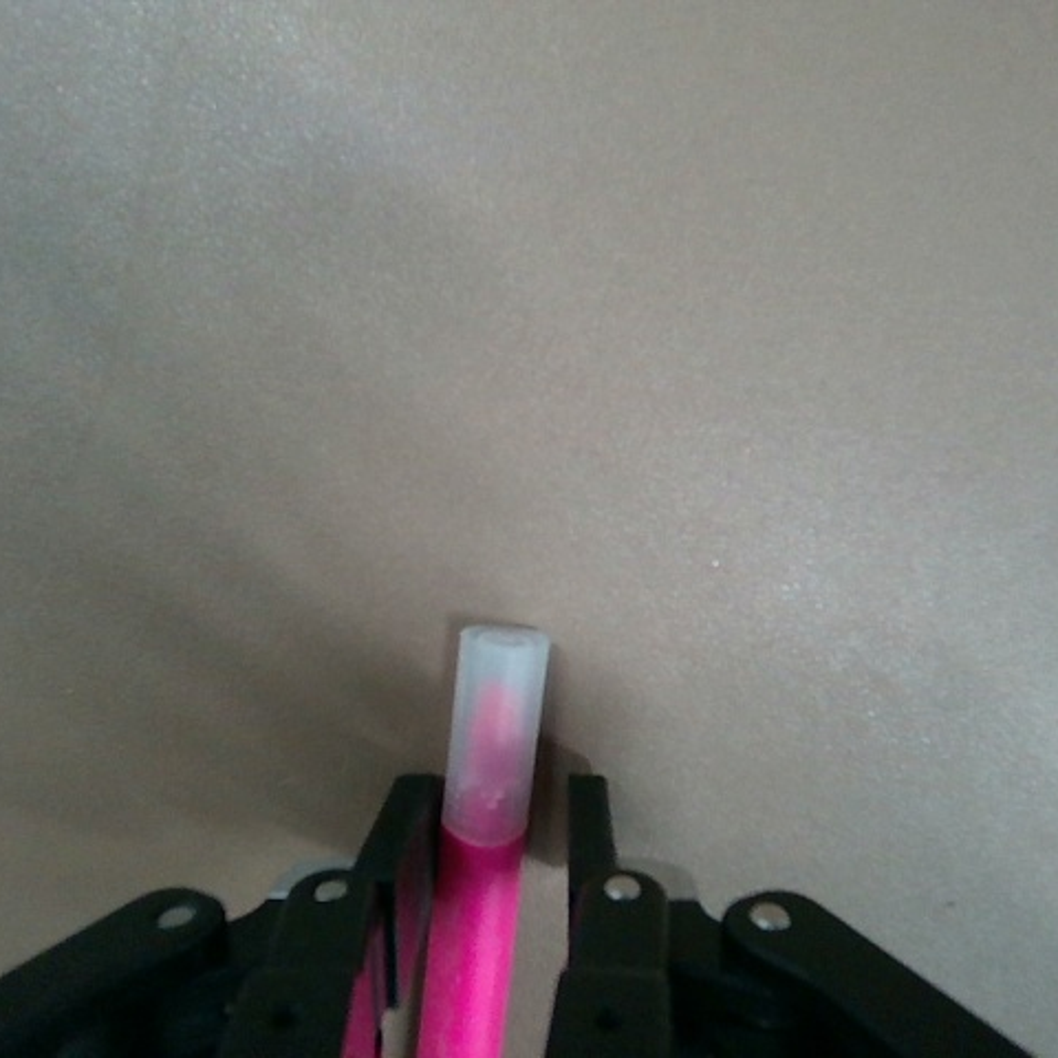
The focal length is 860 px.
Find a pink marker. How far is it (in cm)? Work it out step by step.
Pixel: (499, 660)
Edge pixels: (442, 839), (521, 848)
Size in the image = √((521 − 442)² + (848 − 839)²) = 80 px
Real size ≈ 1.4 cm
Depth = focal length × real size / size in the image = 860 × 1.4 / 80 = 15.1 cm
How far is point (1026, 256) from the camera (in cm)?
14.9
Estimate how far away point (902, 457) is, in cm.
15.3
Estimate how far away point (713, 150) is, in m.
0.143
